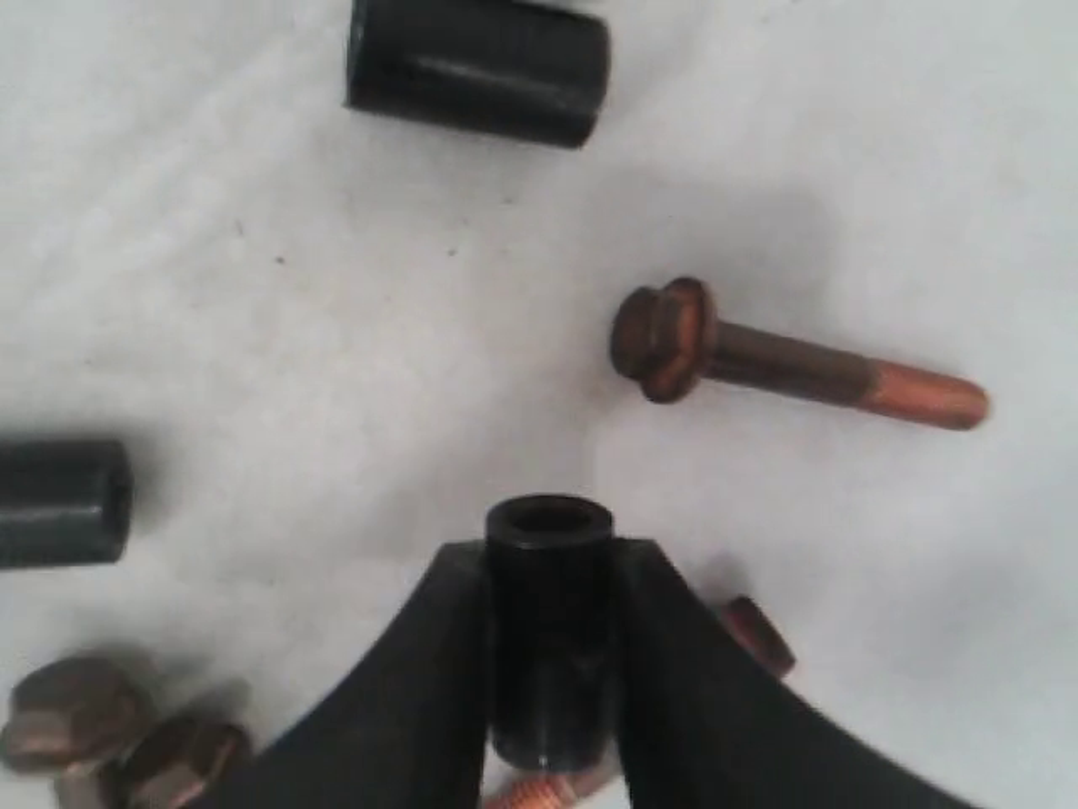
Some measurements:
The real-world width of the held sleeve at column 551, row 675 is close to 15 millimeters.
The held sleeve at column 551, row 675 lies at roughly 102 millimeters from the camera.
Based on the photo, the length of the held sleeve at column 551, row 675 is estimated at 34 millimeters.
